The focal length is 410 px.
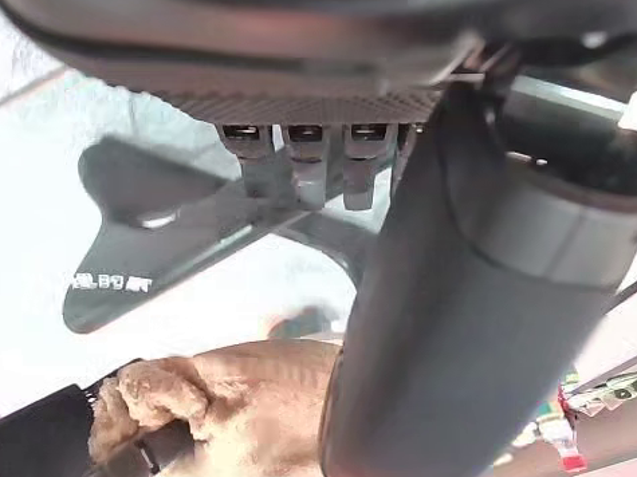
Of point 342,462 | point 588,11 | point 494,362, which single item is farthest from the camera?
point 342,462

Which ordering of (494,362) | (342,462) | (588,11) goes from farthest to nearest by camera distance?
(342,462) → (494,362) → (588,11)

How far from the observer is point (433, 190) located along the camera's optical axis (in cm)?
6.4

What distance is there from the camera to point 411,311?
73mm

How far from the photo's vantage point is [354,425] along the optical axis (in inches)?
3.68

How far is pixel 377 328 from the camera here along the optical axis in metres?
0.082

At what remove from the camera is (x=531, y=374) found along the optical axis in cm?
7.0

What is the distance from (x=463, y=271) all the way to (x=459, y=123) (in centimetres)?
2.3

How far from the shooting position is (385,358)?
3.16 inches

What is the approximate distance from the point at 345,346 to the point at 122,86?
0.071 m

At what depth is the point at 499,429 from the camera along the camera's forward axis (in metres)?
0.080

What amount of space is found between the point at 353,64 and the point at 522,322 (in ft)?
0.154

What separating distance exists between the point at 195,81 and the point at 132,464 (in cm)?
21.8

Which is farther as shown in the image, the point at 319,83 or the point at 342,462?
the point at 342,462

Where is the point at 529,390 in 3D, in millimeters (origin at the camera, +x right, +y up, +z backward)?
(38, -27, -73)

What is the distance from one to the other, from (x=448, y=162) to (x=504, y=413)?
50 mm

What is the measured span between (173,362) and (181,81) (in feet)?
0.685

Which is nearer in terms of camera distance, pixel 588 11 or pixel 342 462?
pixel 588 11

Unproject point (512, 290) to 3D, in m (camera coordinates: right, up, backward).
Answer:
(0.029, -0.008, -0.059)

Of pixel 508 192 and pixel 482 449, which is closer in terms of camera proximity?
pixel 508 192

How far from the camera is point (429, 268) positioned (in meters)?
0.068

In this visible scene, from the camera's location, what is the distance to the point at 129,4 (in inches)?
2.05

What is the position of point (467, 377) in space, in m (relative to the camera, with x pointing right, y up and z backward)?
(0.027, -0.025, -0.072)
